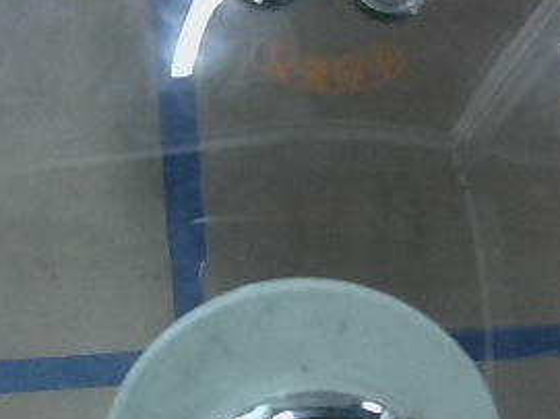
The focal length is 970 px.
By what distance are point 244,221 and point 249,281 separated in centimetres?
1.7

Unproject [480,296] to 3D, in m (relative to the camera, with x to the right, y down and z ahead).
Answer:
(0.056, 0.024, 0.272)

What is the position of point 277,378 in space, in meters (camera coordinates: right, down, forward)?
(0.000, 0.027, 0.151)

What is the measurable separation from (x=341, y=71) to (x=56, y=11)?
7.0cm

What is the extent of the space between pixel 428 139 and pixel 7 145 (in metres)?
0.109

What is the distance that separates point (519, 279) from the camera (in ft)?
0.891

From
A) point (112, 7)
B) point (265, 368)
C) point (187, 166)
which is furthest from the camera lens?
point (187, 166)

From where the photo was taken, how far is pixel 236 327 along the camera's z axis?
15.4 cm

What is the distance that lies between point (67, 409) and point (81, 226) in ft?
0.178

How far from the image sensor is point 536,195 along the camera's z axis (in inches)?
10.21

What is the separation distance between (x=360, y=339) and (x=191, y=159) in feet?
0.379

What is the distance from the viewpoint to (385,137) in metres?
0.258

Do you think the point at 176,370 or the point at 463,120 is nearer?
the point at 176,370

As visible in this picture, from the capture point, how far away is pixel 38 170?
0.839 ft

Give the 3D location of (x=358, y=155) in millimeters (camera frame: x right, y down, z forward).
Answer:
(21, -14, 260)

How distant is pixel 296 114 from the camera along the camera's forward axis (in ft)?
0.836

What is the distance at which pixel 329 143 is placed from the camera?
0.850ft

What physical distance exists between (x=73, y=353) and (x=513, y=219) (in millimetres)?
127

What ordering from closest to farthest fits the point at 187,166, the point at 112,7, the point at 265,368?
the point at 265,368 → the point at 112,7 → the point at 187,166

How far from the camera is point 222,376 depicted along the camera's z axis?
0.152 m

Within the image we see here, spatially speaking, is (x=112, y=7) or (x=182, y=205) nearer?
(x=112, y=7)

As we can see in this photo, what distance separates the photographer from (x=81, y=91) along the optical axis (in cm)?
24.1

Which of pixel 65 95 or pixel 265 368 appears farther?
pixel 65 95
